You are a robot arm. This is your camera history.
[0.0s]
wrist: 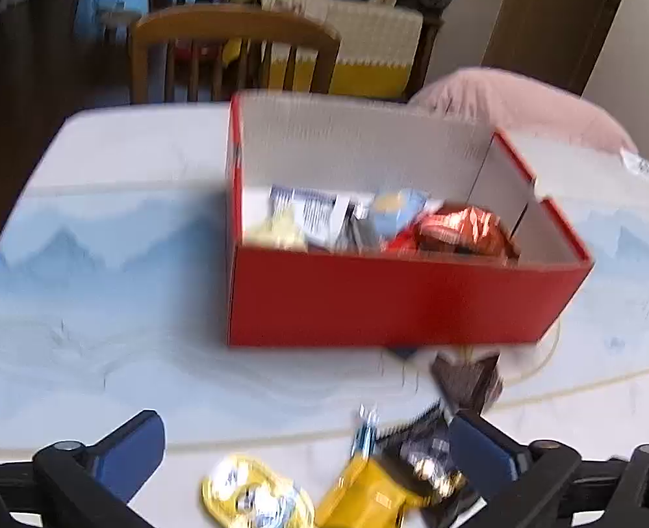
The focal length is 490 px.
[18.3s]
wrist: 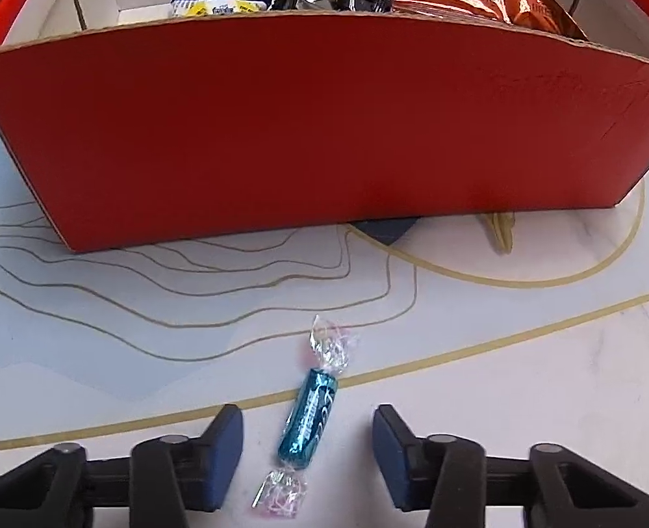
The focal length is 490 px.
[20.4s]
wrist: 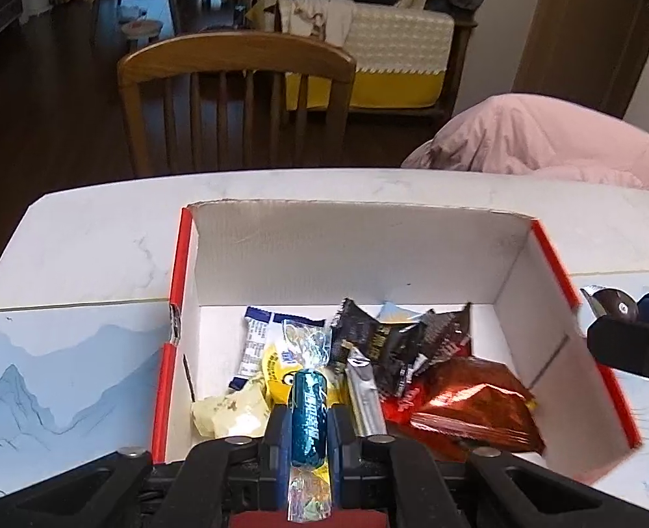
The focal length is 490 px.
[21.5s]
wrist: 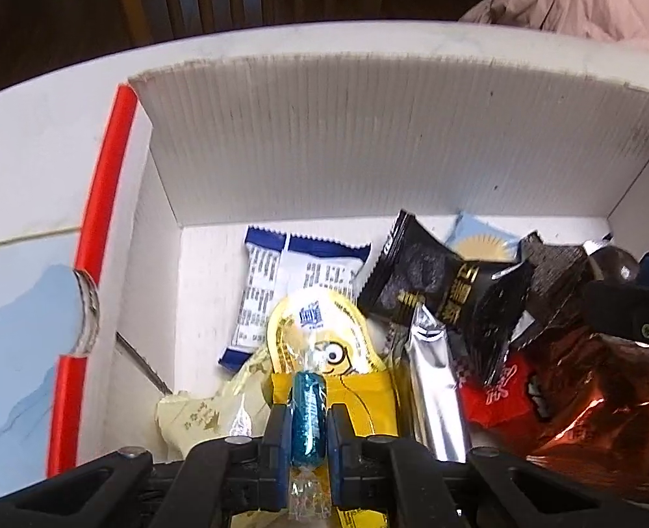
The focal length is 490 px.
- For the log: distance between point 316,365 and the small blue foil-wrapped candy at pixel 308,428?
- In the real scene, point 316,365 and the small blue foil-wrapped candy at pixel 308,428 are separated by 0.067 m, point to point.
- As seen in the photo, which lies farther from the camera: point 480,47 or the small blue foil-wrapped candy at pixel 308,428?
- Of point 480,47 and the small blue foil-wrapped candy at pixel 308,428, the more remote from the camera is point 480,47.
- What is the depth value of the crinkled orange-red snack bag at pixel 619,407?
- The crinkled orange-red snack bag at pixel 619,407 has a depth from the camera of 0.137 m.
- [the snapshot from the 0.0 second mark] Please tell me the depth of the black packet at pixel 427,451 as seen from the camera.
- As far as I can tell, the black packet at pixel 427,451 is 0.292 m from the camera.
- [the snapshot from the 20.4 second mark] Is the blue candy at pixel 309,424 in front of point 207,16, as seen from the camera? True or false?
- True.
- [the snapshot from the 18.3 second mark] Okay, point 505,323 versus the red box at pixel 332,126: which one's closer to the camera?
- Looking at point 505,323 and the red box at pixel 332,126, what sits nearer the lens is the red box at pixel 332,126.
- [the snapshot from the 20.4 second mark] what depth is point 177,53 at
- Point 177,53 lies at roughly 0.813 m from the camera.
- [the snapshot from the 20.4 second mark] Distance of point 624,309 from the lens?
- The camera depth at point 624,309 is 0.165 m.
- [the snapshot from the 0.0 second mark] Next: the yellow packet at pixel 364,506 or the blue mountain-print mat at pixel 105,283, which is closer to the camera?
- Between the yellow packet at pixel 364,506 and the blue mountain-print mat at pixel 105,283, the one that comes first in depth is the yellow packet.
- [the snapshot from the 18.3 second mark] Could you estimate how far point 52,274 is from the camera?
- Relative to the camera, point 52,274 sits at a depth of 0.185 m.
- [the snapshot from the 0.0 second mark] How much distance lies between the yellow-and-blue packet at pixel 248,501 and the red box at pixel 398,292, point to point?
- In the real scene, the yellow-and-blue packet at pixel 248,501 and the red box at pixel 398,292 are separated by 0.168 m, point to point.
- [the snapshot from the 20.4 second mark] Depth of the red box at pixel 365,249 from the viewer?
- The distance between the lens and the red box at pixel 365,249 is 0.384 m.
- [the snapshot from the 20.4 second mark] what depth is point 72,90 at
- The estimated depth of point 72,90 from the camera is 2.293 m.
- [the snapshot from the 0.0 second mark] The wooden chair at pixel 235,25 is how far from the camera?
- The z-distance from the camera to the wooden chair at pixel 235,25 is 0.931 m.
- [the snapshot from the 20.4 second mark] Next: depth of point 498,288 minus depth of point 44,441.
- With point 44,441 set to zero depth, point 498,288 sits at 0.128 m.
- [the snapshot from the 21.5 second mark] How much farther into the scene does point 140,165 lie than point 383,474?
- Seen from the camera, point 140,165 lies further off than point 383,474 by about 0.087 m.
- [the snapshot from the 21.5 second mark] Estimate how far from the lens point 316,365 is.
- The photo places point 316,365 at a depth of 0.201 m.
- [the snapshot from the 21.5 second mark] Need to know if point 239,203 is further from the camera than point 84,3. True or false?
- False.
